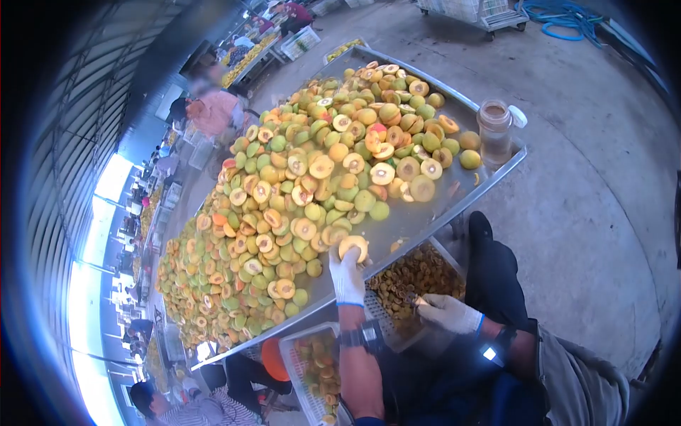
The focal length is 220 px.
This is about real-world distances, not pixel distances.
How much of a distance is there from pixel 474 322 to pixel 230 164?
33.23 inches

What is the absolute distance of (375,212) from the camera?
631 millimetres

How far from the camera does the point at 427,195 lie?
56.8 cm

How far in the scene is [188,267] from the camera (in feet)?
2.609

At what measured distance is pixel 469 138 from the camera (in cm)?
53.6

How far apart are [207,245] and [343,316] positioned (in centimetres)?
67.3

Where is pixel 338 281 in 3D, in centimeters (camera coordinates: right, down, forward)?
(-4.7, 13.2, 45.2)

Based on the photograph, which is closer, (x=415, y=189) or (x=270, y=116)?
(x=415, y=189)

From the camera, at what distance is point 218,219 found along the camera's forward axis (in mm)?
677

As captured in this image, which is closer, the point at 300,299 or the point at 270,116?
the point at 300,299

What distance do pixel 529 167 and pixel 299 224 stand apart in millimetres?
1062

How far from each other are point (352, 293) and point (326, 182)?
13.36 inches

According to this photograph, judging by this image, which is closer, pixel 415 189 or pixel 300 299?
pixel 415 189

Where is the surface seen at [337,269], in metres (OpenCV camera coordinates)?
(-0.050, 0.108, 0.459)

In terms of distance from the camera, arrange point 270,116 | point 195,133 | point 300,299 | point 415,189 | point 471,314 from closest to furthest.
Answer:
point 471,314 < point 415,189 < point 300,299 < point 270,116 < point 195,133

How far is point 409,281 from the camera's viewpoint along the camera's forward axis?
0.882 metres

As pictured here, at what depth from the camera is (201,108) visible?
1.148 meters

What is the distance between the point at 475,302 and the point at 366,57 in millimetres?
1228

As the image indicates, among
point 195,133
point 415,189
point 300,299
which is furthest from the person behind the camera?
point 195,133

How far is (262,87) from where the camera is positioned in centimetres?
276.0

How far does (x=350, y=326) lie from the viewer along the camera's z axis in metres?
0.405

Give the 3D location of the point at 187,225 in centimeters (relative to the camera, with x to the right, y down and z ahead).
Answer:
(-131.9, 4.7, 128.0)

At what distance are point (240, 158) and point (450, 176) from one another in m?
0.687
